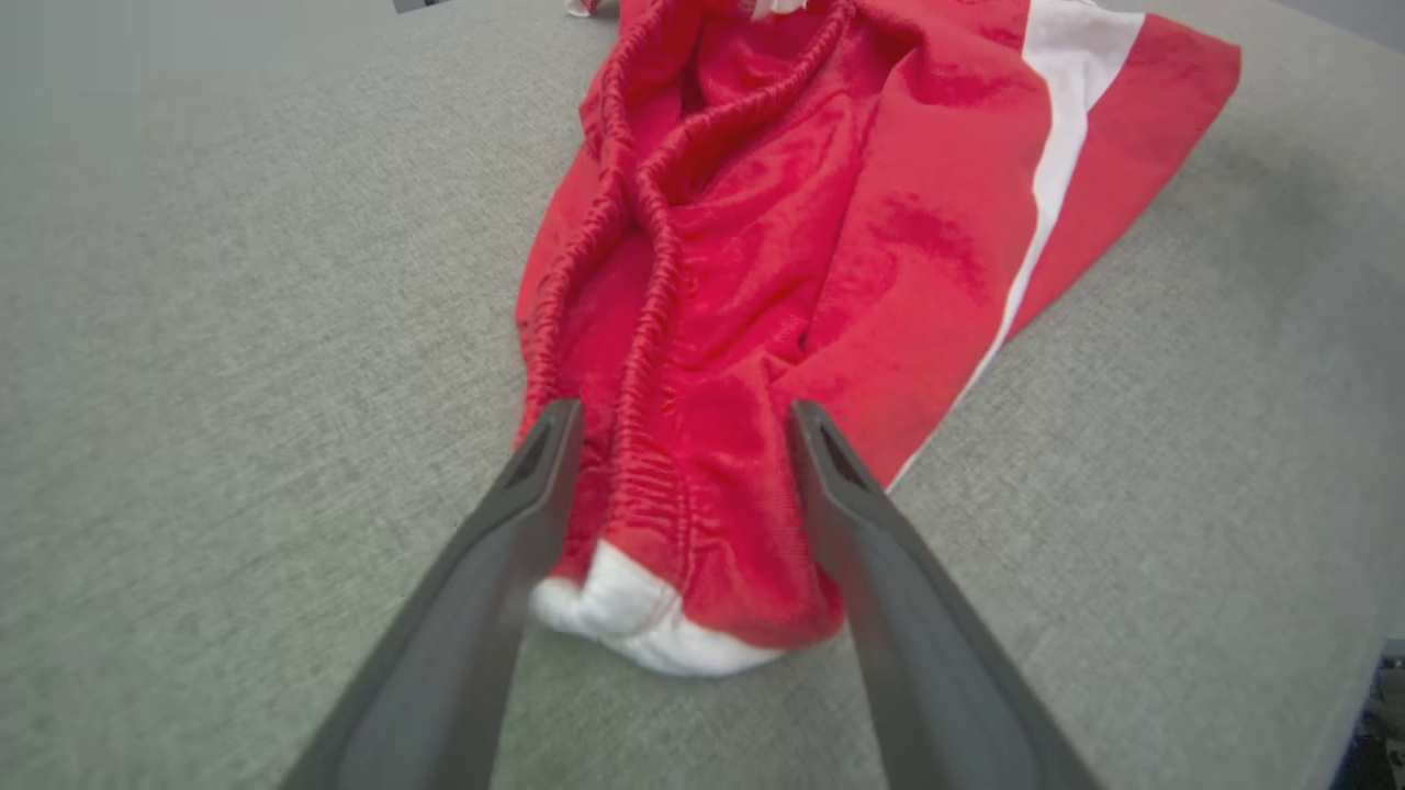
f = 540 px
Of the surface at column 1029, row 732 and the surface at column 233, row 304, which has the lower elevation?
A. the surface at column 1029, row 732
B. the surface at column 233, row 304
B.
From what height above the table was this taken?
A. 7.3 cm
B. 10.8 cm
B.
